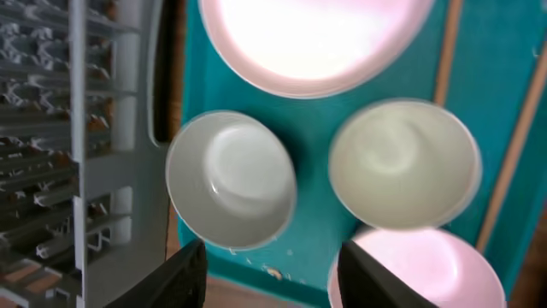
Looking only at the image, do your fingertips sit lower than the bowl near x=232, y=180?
yes

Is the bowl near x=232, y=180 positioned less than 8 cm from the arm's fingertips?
no

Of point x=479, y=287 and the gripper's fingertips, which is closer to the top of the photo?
the gripper's fingertips

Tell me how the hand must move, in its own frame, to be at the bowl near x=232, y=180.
4.0 cm left / 7.0 cm down / 16.9 cm forward

